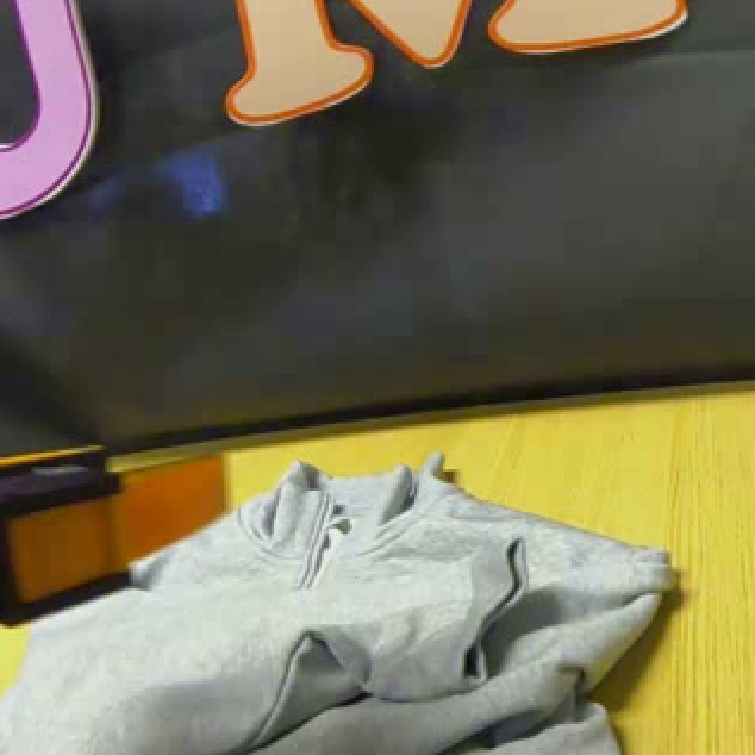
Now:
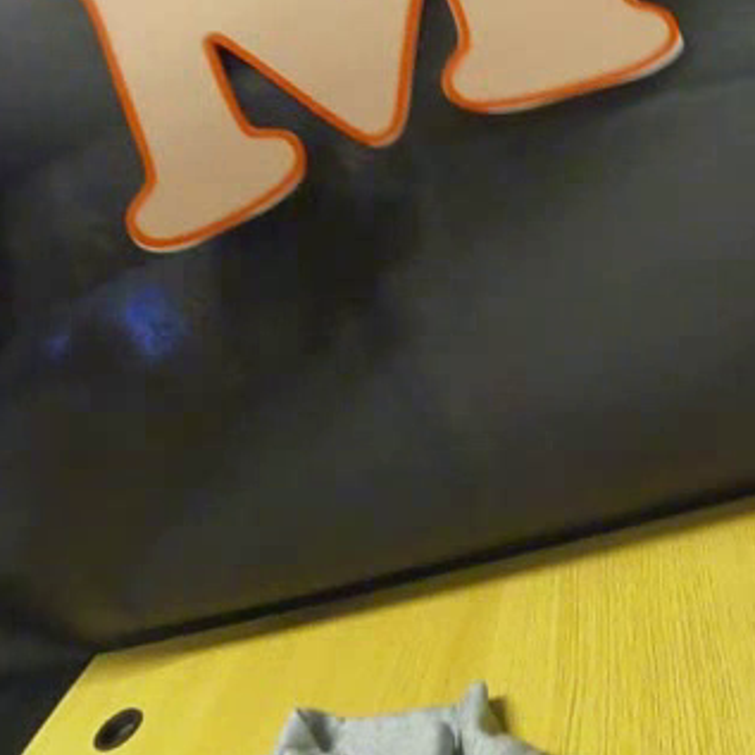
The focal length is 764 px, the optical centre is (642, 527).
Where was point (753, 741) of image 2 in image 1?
[620, 506]
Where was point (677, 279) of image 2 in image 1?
[637, 182]
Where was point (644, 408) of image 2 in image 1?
[600, 272]
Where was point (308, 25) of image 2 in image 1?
out of view
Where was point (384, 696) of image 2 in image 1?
[368, 466]
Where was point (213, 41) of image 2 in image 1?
out of view
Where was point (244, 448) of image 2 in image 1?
[302, 269]
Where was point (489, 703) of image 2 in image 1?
[443, 469]
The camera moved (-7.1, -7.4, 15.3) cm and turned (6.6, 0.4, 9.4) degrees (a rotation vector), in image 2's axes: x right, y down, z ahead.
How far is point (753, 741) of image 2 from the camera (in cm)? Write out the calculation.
Match in image 1: (620, 506)
Lens distortion: too large to triangulate
Depth: about 36.3 cm
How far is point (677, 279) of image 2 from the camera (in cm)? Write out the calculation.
Match in image 1: (637, 182)
Lens distortion: too large to triangulate
Depth: about 41.0 cm
